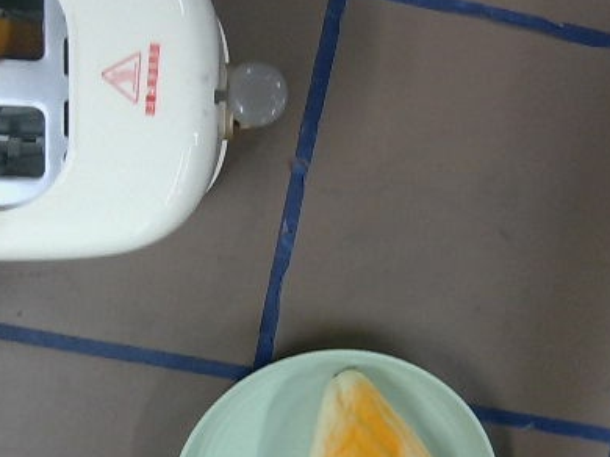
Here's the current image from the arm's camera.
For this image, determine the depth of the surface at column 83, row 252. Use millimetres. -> Maybe 269 mm.
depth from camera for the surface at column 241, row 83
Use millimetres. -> That's 271 mm.
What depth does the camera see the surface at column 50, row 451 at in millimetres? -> It's about 437 mm away.
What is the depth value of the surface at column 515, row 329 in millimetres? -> Close to 452 mm.
